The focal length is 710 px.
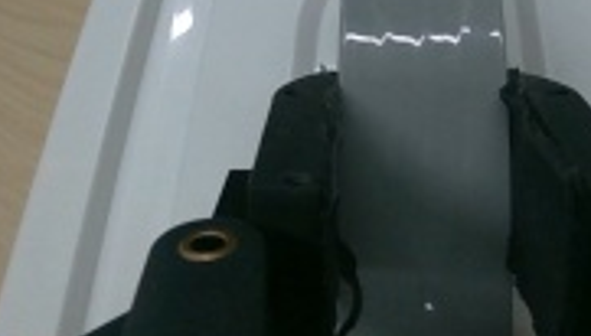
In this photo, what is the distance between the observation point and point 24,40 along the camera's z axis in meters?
0.396

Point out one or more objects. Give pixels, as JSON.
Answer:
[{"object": "grey handle", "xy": [419, 37]}]

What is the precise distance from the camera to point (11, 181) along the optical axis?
350 millimetres

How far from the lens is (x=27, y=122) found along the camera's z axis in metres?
0.365

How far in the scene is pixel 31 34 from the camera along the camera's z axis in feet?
1.304

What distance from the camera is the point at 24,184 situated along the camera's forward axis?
0.346 metres
